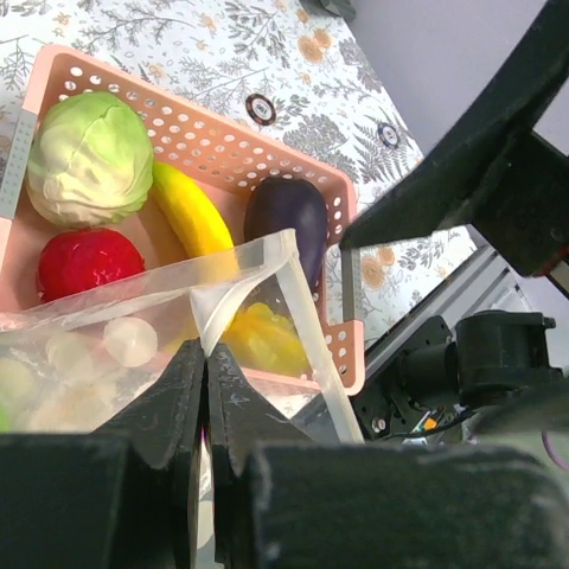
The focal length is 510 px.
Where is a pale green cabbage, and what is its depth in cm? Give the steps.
Location: (93, 151)
Edge pixels: (90, 93), (90, 225)
Apparent span = 225 − 93 = 132 px
Real span ≈ 8.9 cm
Depth = focal length × real span / apparent span = 510 × 8.9 / 132 = 34.4 cm
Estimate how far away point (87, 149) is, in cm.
32.9
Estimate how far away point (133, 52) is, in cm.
50.0
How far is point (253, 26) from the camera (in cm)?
61.0
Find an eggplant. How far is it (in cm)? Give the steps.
Location: (288, 206)
Edge pixels: (245, 223), (326, 237)
Apparent span = √((326 − 245)² + (237 − 223)²) = 82 px
Real span ≈ 7.4 cm
Depth = focal length × real span / apparent span = 510 × 7.4 / 82 = 46.0 cm
